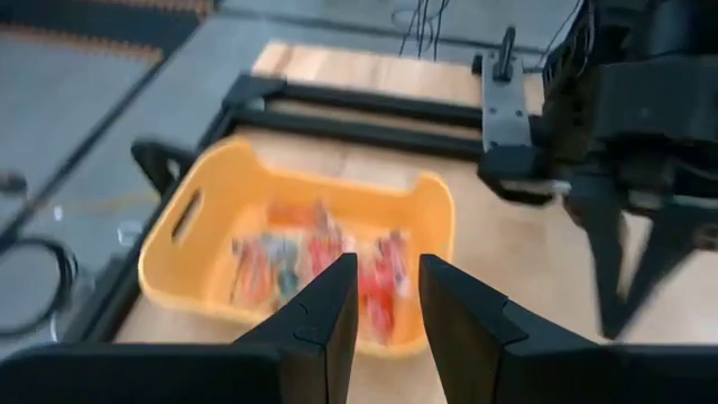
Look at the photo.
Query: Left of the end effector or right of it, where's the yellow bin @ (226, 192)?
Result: left
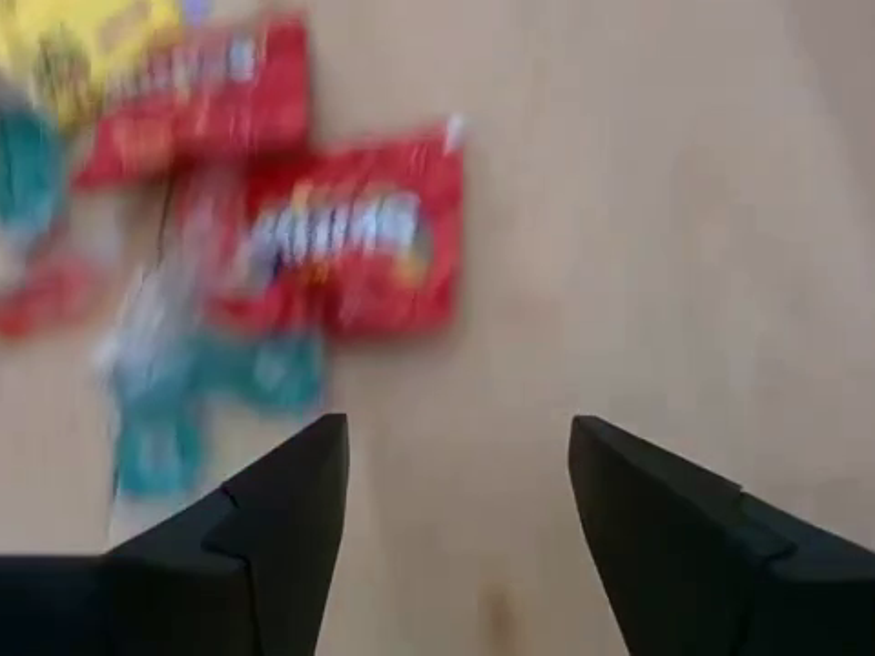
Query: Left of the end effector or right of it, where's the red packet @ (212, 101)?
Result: left
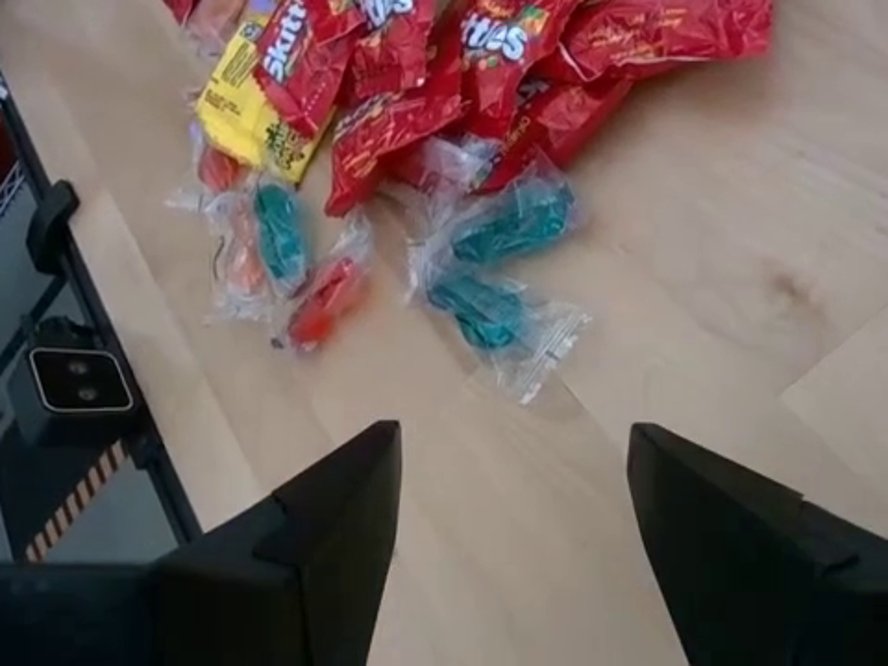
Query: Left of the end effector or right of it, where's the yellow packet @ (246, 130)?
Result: left
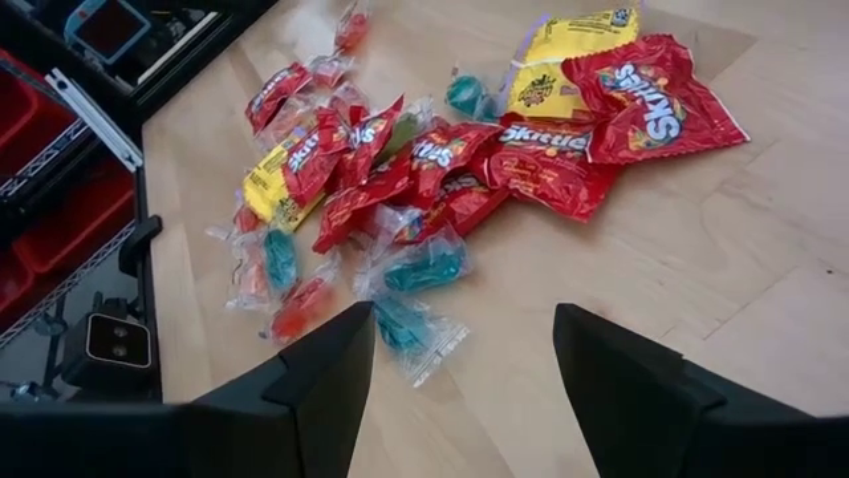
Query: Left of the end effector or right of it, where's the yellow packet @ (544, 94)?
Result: right
